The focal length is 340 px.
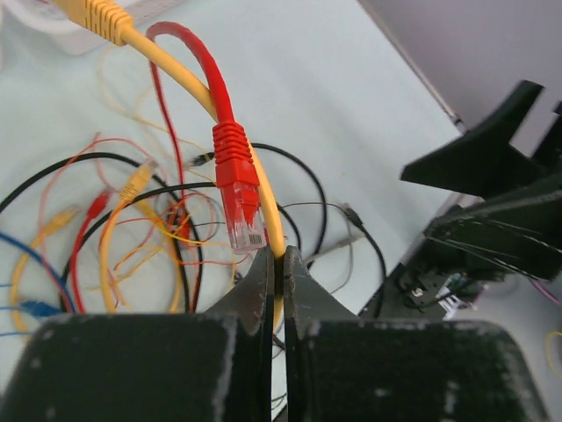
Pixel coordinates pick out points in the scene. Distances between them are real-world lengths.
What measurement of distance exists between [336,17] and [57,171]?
1.673ft

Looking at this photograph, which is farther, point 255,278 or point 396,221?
point 396,221

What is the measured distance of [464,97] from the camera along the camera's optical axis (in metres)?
0.69

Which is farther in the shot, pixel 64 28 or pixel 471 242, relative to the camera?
pixel 64 28

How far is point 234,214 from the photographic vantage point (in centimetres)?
11.3

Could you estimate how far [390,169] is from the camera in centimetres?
57.8

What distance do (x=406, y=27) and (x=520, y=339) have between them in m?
0.62

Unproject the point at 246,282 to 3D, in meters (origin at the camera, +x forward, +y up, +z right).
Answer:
(0.102, -0.020, -0.011)

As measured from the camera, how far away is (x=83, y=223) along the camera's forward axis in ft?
1.25

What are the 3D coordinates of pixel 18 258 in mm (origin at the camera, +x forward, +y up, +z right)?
(366, -48, -286)

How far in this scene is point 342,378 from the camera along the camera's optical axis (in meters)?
0.03

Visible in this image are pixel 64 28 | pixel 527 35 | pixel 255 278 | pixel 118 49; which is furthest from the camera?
pixel 527 35

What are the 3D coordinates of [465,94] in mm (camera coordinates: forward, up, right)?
(686, 240, 367)

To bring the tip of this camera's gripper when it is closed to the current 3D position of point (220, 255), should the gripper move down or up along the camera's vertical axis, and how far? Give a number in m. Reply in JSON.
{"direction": "down", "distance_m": 0.036}

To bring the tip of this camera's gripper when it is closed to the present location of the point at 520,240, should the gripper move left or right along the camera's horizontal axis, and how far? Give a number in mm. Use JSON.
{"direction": "right", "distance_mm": 150}

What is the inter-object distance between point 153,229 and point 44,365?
41.3 centimetres

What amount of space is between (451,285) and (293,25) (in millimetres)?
504

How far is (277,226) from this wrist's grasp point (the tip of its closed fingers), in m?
0.02

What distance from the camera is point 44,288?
36.8cm

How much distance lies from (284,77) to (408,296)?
1.285 ft

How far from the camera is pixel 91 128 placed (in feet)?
1.38

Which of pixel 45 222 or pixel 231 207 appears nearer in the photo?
pixel 231 207

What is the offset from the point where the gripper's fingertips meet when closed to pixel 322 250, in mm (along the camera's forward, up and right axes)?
(351, -35, 58)

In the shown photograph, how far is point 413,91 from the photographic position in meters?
0.64

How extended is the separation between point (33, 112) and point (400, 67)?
1.922 feet

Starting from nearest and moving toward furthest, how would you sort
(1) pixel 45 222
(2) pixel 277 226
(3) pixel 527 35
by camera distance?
(2) pixel 277 226, (1) pixel 45 222, (3) pixel 527 35

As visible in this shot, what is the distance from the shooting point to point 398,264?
0.54m
